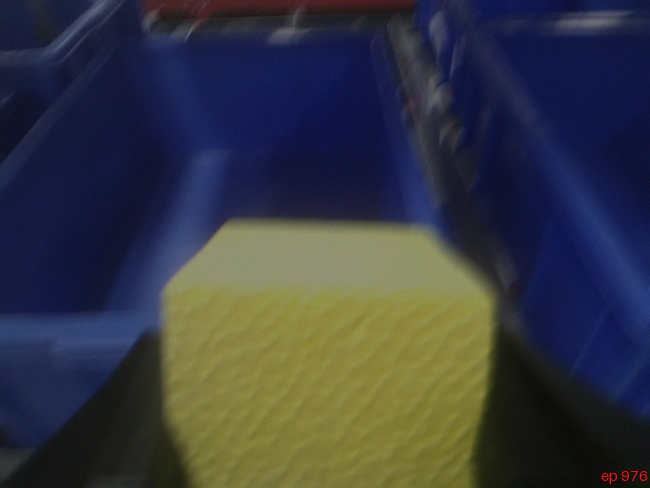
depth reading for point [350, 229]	0.11 m.
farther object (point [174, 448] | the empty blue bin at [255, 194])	The empty blue bin at [255, 194].
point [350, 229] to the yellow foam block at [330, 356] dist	0.04 m.
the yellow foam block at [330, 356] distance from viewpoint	0.08 m.
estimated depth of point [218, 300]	0.08 m.
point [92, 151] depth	0.56 m.
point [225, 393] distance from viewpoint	0.08 m.
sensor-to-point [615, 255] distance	0.34 m.
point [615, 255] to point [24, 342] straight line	0.37 m.
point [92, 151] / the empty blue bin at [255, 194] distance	0.20 m.
